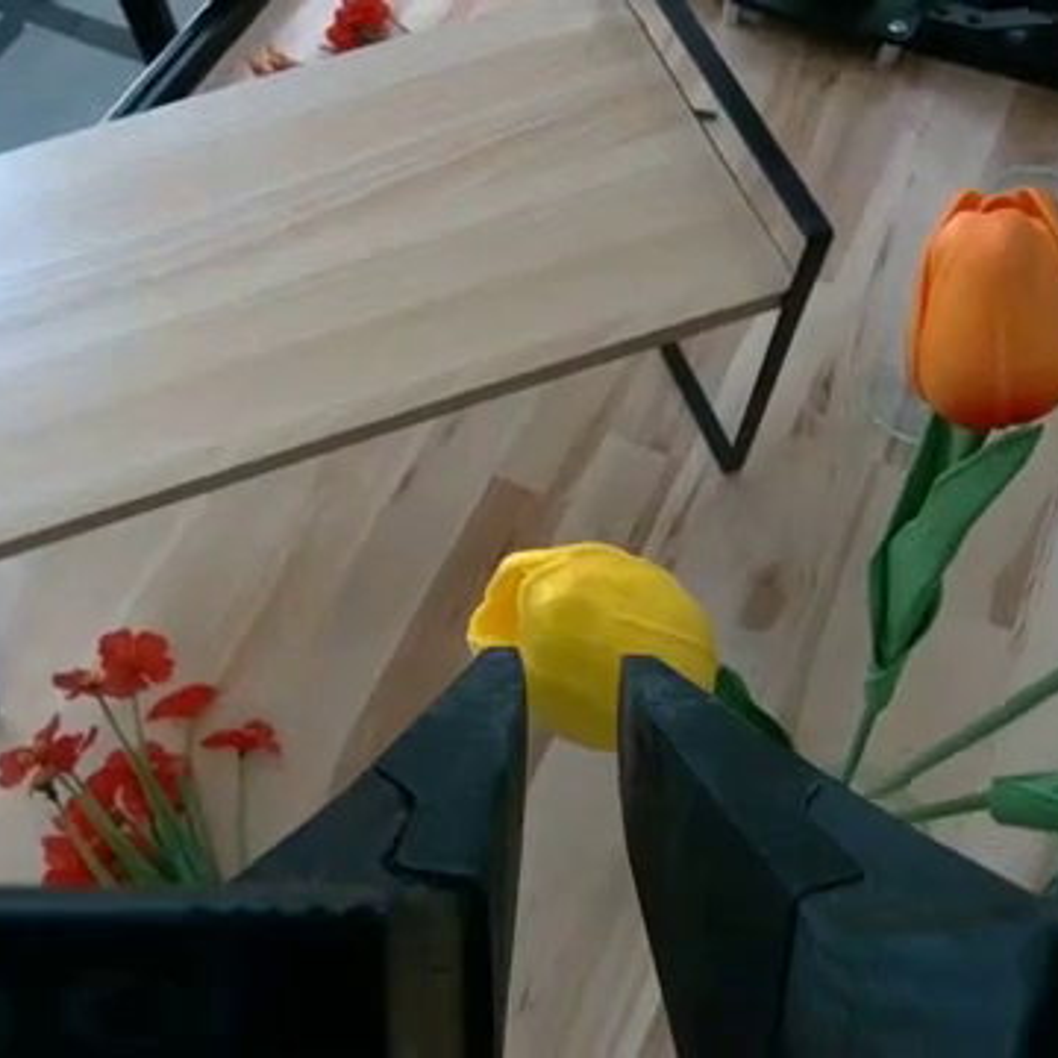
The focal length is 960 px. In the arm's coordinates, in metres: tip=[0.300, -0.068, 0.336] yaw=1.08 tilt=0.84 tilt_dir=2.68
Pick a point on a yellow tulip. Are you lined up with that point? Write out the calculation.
Yellow tulip: pixel (598, 630)
Where the gripper would land if lowered straight down: (540, 949)
Gap right in the image ≈ 0.006 m
Gap up in the image ≈ 0.025 m
Image right, in the arm's axes = (cos(yaw), sin(yaw)) = (cos(1.08), sin(1.08)) = (0.471, 0.882)
Image up, in the arm's axes = (-sin(yaw), cos(yaw)) = (-0.882, 0.471)
Move = gap right * image right + gap up * image up = 0.006 * (0.471, 0.882) + 0.025 * (-0.882, 0.471) = (-0.019, 0.017) m
Goal = tip + move = (0.300, -0.068) + (-0.019, 0.017) = (0.281, -0.051) m
Length of the move = sqrt((-0.019)^2 + 0.017^2) = 0.025 m
Lined up (within 0.02 m)? 0.025 >= 0.02, so no
